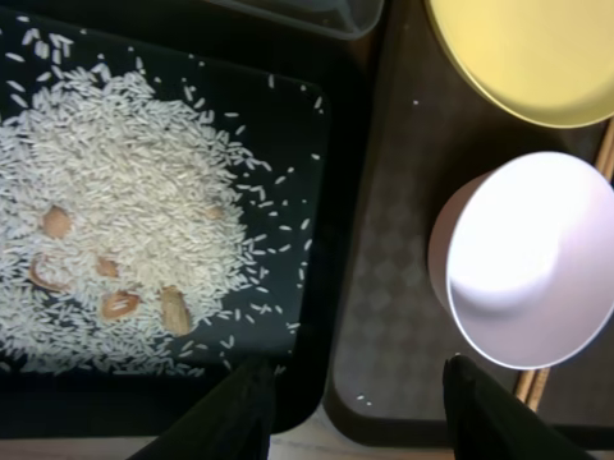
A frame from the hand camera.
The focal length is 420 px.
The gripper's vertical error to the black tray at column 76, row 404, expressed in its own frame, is 8.4 centimetres down.
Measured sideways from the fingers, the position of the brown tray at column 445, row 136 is 5.4 centimetres right.
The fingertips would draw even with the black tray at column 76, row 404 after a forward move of 6.5 centimetres.
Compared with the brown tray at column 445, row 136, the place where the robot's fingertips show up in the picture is lower.
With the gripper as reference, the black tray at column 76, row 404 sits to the left.
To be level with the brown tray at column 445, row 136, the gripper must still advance 17.9 centimetres.
